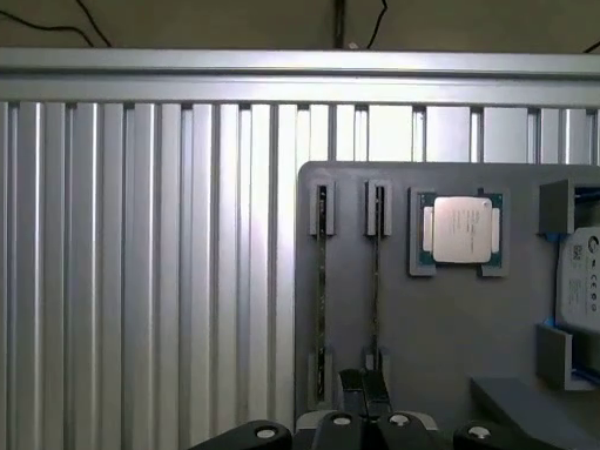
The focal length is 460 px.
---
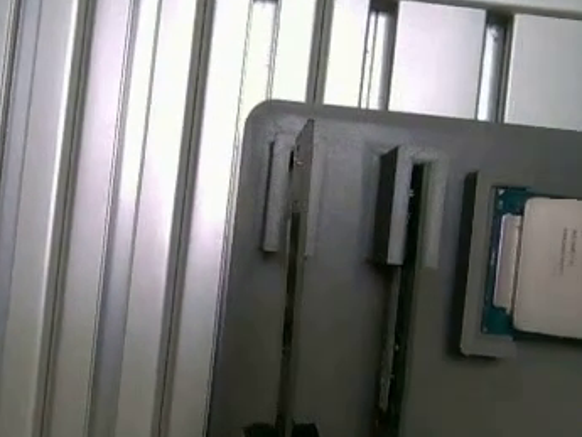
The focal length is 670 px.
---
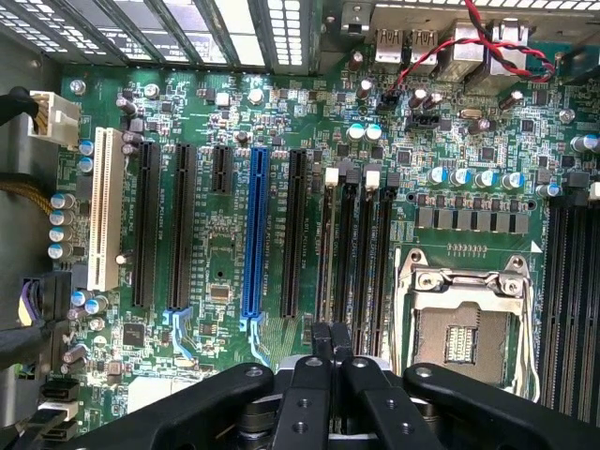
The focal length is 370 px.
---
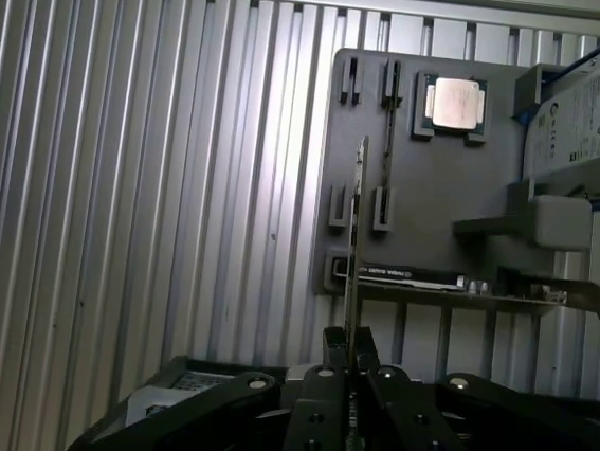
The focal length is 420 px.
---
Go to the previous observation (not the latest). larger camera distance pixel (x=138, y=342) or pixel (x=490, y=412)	pixel (x=138, y=342)
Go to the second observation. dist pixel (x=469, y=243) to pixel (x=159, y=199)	10.1 cm
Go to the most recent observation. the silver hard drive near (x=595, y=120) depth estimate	26.2 cm
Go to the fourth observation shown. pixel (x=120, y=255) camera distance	36.8 cm
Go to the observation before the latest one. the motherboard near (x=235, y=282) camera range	20.5 cm
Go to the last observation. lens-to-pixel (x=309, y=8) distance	37.6 cm
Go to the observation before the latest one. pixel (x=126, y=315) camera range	20.7 cm
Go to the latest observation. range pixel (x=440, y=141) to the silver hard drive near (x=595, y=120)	11.9 cm
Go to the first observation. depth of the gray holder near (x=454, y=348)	30.0 cm
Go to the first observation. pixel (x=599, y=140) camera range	30.9 cm
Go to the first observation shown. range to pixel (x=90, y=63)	32.7 cm
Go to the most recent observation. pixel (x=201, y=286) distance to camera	36.5 cm
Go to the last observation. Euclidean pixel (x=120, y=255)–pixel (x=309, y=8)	27.9 cm
